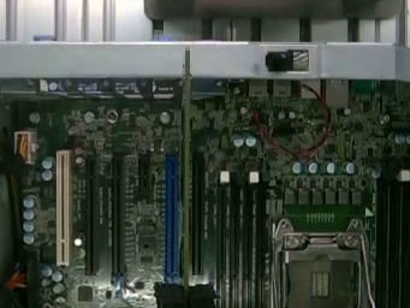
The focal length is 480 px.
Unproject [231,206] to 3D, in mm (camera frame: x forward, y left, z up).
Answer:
(371, -19, -40)

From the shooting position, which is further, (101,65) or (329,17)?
(329,17)

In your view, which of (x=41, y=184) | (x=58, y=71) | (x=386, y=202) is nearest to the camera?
(x=58, y=71)

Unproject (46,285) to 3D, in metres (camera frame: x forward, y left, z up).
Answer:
(0.355, 0.120, -0.100)

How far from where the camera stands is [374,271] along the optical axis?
385 millimetres

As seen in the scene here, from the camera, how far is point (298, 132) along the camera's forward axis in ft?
1.22

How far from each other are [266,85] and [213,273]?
0.491ft

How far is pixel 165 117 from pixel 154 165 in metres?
0.04

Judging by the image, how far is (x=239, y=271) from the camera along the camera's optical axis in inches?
14.77

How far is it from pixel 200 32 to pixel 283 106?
8.9cm

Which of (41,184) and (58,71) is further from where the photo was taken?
(41,184)

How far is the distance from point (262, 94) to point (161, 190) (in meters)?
0.10

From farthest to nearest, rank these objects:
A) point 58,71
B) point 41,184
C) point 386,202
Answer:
point 386,202, point 41,184, point 58,71

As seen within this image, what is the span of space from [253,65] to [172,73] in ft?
0.12

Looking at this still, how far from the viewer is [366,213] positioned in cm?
38.2

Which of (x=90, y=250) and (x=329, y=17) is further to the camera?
(x=329, y=17)

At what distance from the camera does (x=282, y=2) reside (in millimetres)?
379

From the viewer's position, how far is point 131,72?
210 millimetres

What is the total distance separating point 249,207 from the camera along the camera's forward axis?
37.2 cm

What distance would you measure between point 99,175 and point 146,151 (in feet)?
0.13

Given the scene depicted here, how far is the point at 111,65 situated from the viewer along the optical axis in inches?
8.21

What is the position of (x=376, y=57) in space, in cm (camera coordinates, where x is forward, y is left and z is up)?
(22.1, -7.8, 4.5)

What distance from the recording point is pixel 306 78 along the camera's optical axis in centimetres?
22.0
